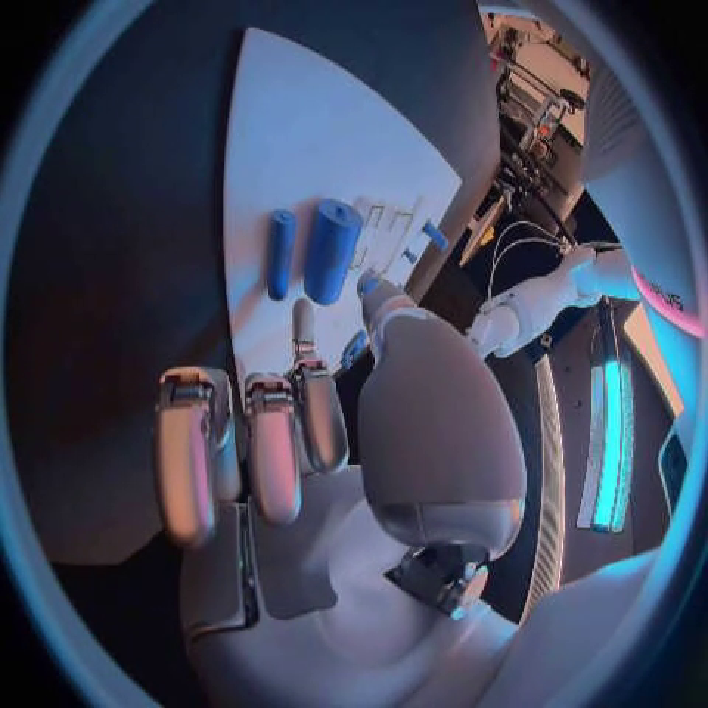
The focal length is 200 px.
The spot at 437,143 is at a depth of 0.164 m.
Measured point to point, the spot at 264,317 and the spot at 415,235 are 0.237 m apart.
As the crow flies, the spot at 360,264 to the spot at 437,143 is 0.150 m.
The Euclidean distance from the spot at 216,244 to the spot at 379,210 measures 0.130 m.
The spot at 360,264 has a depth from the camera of 0.196 m.
